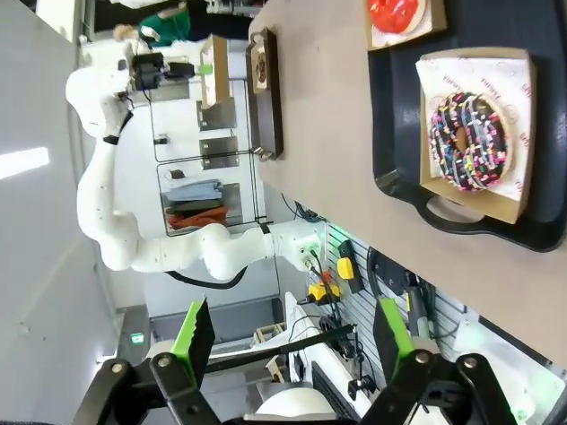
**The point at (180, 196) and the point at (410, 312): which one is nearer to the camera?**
the point at (410, 312)

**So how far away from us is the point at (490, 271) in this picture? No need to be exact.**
approximately 0.3 m

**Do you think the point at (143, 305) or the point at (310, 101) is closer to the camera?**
the point at (310, 101)

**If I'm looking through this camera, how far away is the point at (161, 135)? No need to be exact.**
approximately 4.1 m

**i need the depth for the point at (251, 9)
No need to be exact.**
approximately 2.8 m

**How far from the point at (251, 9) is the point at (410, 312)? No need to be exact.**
approximately 3.2 m

